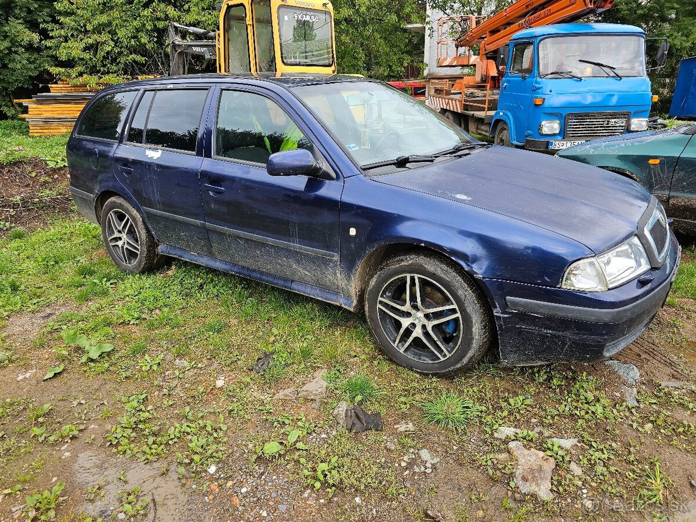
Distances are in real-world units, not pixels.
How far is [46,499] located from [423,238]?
2.32m

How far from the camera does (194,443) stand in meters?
2.77

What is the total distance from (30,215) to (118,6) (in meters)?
9.42

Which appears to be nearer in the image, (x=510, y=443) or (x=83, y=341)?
(x=510, y=443)

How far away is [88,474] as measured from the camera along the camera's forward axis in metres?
2.62

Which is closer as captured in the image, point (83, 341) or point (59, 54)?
point (83, 341)

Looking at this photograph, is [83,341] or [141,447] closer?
[141,447]

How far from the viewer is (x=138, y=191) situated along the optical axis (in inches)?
175

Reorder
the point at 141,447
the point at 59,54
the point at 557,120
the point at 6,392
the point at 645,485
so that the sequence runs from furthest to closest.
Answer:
the point at 59,54 → the point at 557,120 → the point at 6,392 → the point at 141,447 → the point at 645,485

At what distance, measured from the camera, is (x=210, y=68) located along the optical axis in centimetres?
1482

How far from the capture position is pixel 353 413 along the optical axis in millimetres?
2932

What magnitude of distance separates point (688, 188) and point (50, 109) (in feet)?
49.8

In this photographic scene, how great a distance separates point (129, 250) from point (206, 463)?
9.34ft

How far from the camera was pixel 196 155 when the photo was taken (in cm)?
396

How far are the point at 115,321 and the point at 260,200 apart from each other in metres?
1.64

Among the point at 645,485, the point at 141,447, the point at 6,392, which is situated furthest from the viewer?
the point at 6,392

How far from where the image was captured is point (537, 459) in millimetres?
2541

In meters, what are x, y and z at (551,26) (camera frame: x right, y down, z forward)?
(3.20, -3.67, 7.97)

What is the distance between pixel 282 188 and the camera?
11.3ft

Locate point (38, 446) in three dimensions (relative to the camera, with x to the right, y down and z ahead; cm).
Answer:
(-173, 103, 284)

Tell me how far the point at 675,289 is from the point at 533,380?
1.91 metres

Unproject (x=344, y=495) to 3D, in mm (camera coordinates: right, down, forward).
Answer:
(-15, 1123, 2432)

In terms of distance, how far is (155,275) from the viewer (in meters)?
4.86
